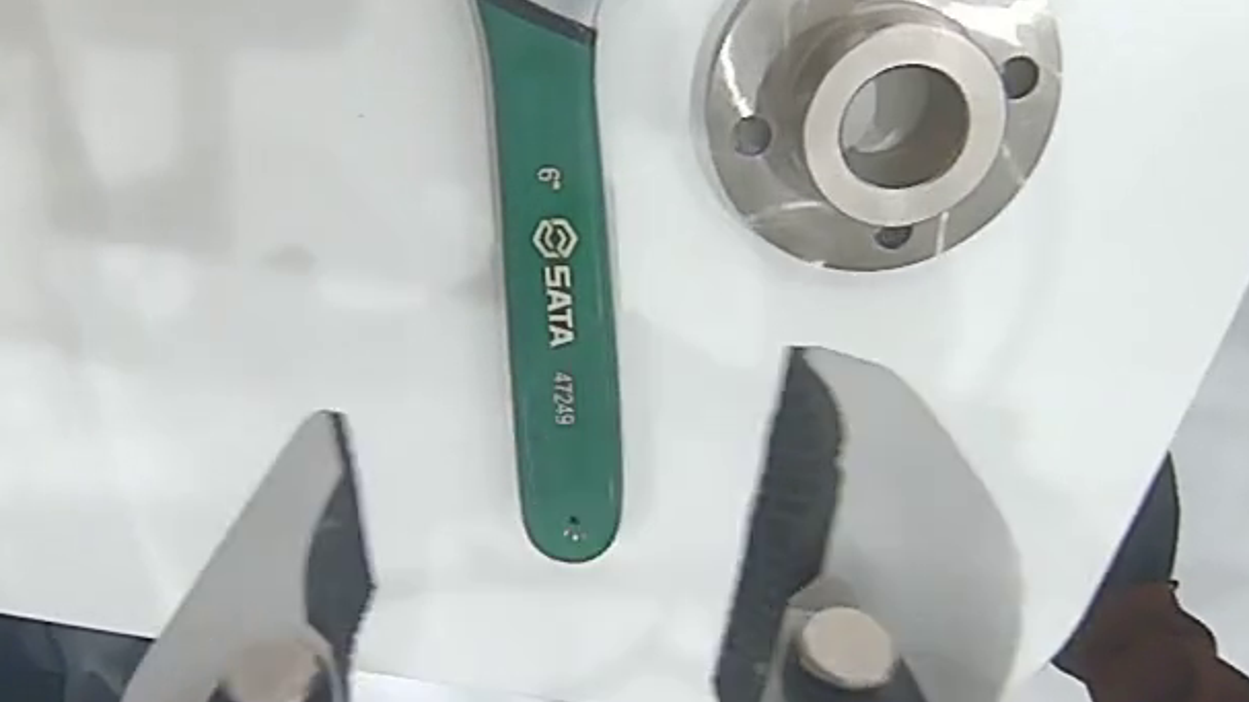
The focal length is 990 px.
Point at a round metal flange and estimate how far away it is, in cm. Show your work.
Pixel: (883, 77)
Edge pixels: (704, 92), (1058, 92)
Span in pixels = 1058 − 704 = 354 px
Real span ≈ 5.7 cm
Distance from the camera = focal length × real span ÷ span in pixels = 990 × 5.7 ÷ 354 = 15.9 cm
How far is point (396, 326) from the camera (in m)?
0.193
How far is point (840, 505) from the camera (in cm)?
9.6
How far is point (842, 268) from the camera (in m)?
0.172
